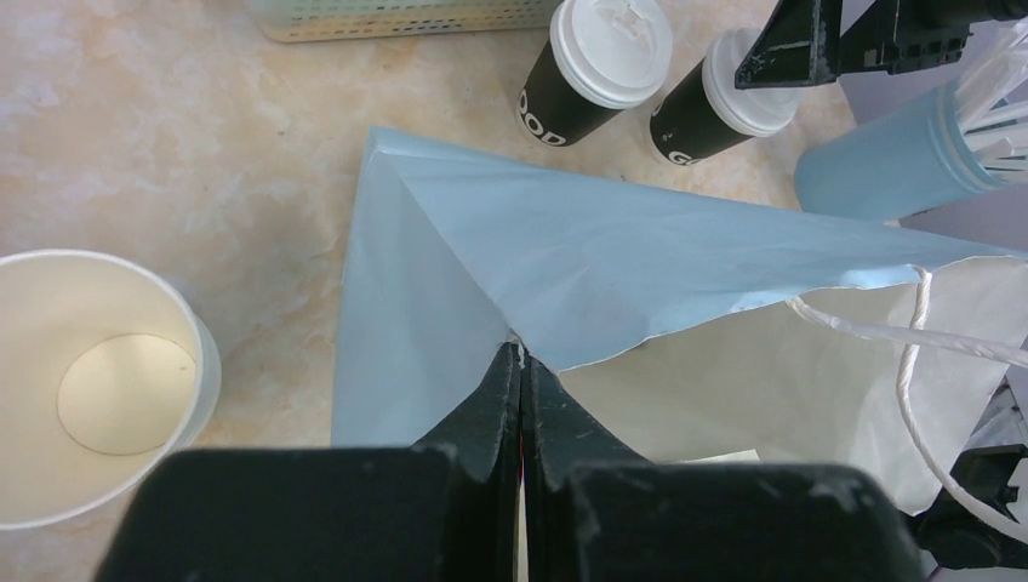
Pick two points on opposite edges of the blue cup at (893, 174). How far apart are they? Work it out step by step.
Actual size ≈ 9.8 cm
Edges: (869, 124), (913, 213)
Apparent size = √((913 − 869)² + (213 − 124)²) = 99 px
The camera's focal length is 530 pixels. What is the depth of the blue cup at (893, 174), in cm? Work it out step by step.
Distance from the camera = focal length × actual size ÷ apparent size = 530 × 9.8 ÷ 99 = 52.5 cm
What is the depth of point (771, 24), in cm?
33.5
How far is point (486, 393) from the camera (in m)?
0.105
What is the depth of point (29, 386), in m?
0.226
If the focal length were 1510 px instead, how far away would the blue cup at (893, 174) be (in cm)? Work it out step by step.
Distance from the camera = focal length × actual size ÷ apparent size = 1510 × 9.8 ÷ 99 = 149.5 cm
